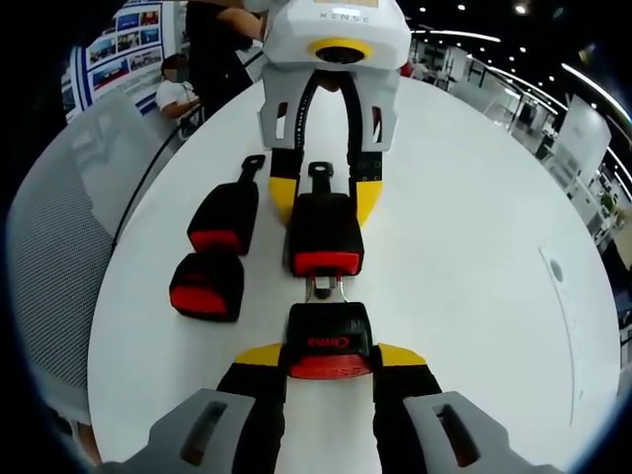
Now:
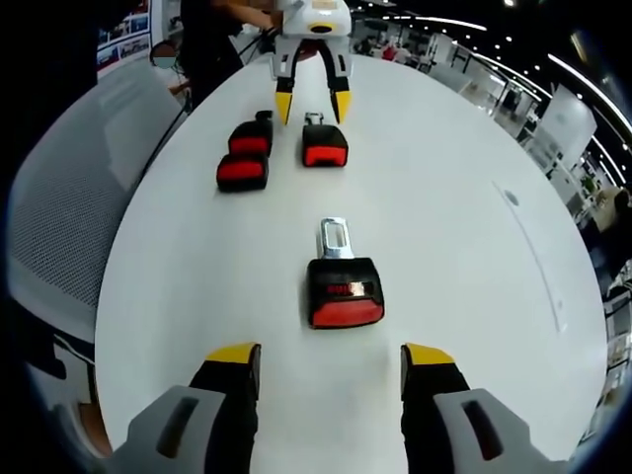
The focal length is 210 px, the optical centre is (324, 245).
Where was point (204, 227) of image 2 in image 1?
[170, 362]
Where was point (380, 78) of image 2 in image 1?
[403, 101]
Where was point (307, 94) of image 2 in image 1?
[315, 127]
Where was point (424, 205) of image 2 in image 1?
[461, 331]
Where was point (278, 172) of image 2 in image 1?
[259, 284]
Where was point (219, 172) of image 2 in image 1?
[172, 296]
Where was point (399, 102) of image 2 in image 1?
[428, 135]
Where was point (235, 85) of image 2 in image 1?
[234, 112]
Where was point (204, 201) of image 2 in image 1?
[168, 321]
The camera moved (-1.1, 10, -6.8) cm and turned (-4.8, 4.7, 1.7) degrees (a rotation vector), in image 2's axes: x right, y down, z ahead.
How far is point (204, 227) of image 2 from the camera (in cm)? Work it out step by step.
Same point in image 1: (170, 362)
Lens distortion: too large to triangulate
Depth ~ 17.3 cm
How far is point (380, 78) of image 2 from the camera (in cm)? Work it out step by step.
Same point in image 1: (403, 101)
Lens distortion: too large to triangulate
Depth ~ 56.9 cm
